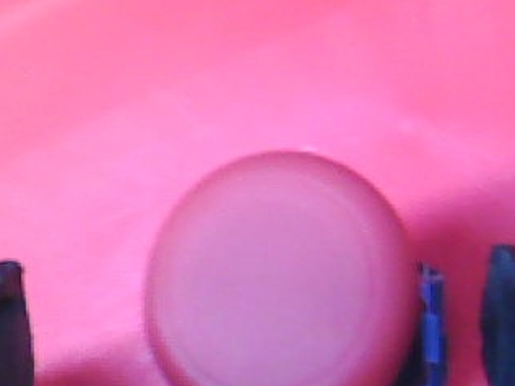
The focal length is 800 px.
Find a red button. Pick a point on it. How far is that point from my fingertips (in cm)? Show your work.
Where the fingertips would meet: pixel (270, 315), depth: about 11.7 cm
Red button: pixel (281, 281), depth: about 10.8 cm
Forward = object depth - fingertip depth = 10.8 - 11.7 = -0.9 cm
Right of the fingertips: about 0.1 cm
Down from the fingertips: about -0.7 cm
Distance = sqrt(forward^2 + right^2 + down^2) = sqrt((-0.9)^2 + 0.1^2 + (-0.7)^2) = 1.1 cm
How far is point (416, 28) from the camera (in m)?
0.202
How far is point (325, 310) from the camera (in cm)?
10.5
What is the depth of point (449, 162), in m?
0.186
